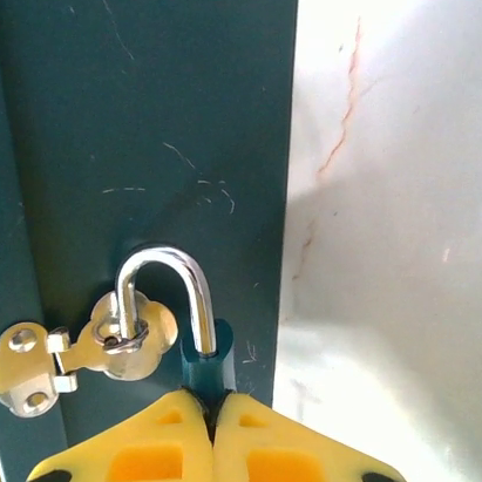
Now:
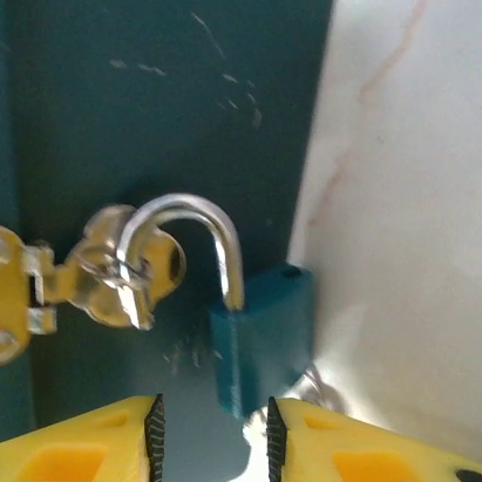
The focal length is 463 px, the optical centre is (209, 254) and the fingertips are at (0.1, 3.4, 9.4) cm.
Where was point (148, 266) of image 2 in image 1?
[148, 328]
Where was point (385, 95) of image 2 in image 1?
[334, 177]
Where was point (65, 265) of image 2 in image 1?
[78, 343]
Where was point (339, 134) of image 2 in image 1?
[306, 206]
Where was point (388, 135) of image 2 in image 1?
[340, 211]
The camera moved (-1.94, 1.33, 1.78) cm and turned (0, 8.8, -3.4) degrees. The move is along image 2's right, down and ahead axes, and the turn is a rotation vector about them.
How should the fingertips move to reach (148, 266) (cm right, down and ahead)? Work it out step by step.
Match in image 1: (148, 328)
Lens distortion: small
Without the rotation = (148, 328) rotated by (0, -8.8, 3.4) degrees = (69, 324)
Shift in x = 69 − 148 = -79 px
Pixels from centre = 69 − 209 = -140 px
Depth = (focal length × move right − pixels from centre × move ahead) / shift = (463 × (-1.94) − (-140) × 1.78) / (-79) = (-898.22 − (-249.2)) / (-79) = -649.02 / (-79) = 8.2 cm
Right of the camera = (x − centre x) × depth / focal length = (148 − 209) × 8.2 / 463 = -1.1 cm
Down from the camera = (y − centre y) × depth / focal length = (266 − 254) × 8.2 / 463 = 0.2 cm
Offset = (right, down, depth) − fingertips = (-1.1, 0.2, 8.2) − (0.1, 3.4, 9.4) = (-1.2, -3.2, -1.2) cm
Would the fingertips close on that exact spot? no
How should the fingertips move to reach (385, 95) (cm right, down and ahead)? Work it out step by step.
Match in image 1: (334, 177)
Lens distortion: small
Without the rotation = (334, 177) rotated by (0, -8.8, 3.4) degrees = (264, 185)
Shift in x = 264 − 385 = -121 px
Pixels from centre = 264 − 209 = 55 px
Depth = (focal length × move right − pixels from centre × move ahead) / shift = (463 × (-1.94) − 55 × 1.78) / (-121) = (-898.22 − 97.9) / (-121) = -996.12 / (-121) = 8.2 cm
Right of the camera = (x − centre x) × depth / focal length = (385 − 209) × 8.2 / 463 = 3.1 cm
Down from the camera = (y − centre y) × depth / focal length = (95 − 254) × 8.2 / 463 = -2.8 cm
Offset = (right, down, depth) − fingertips = (3.1, -2.8, 8.2) − (0.1, 3.4, 9.4) = (3.0, -6.2, -1.2) cm
Would the fingertips close on that exact spot? no
